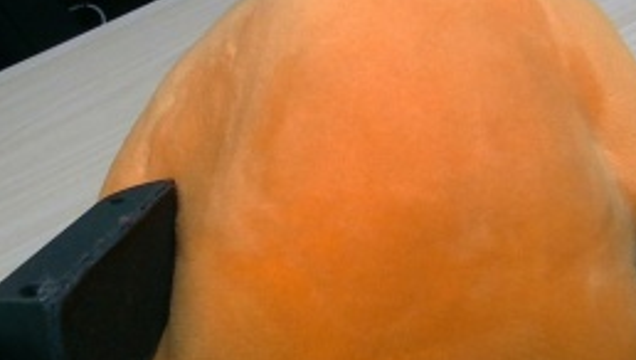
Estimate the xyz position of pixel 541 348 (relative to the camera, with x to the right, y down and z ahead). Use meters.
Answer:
(0.031, 0.023, 0.072)

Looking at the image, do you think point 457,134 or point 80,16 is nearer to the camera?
point 457,134

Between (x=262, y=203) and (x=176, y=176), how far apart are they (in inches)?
0.81

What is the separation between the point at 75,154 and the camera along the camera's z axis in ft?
0.968

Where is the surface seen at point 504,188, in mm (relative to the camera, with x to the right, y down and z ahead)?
(26, 1, 73)

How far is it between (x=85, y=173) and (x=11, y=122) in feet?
0.364

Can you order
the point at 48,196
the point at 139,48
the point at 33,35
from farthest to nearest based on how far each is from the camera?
the point at 33,35
the point at 139,48
the point at 48,196

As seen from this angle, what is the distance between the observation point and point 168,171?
0.092 meters

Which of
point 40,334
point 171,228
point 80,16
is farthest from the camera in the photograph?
point 80,16

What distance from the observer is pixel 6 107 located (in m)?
0.372

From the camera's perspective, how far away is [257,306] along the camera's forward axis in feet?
0.250

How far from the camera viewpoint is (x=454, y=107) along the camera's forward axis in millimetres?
75

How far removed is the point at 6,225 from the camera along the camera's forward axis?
0.268 meters

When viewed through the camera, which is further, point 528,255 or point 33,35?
point 33,35

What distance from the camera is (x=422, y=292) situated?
7.2 cm

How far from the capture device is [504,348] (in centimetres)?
7.2

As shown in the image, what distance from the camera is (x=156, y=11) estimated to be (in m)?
0.412

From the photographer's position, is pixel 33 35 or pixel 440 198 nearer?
pixel 440 198

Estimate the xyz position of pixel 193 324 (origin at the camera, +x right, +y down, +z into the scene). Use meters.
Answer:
(-0.018, 0.021, 0.080)

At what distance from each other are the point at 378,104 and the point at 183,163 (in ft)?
0.114

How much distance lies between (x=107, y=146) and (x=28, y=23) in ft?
4.111

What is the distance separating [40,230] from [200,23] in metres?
0.178
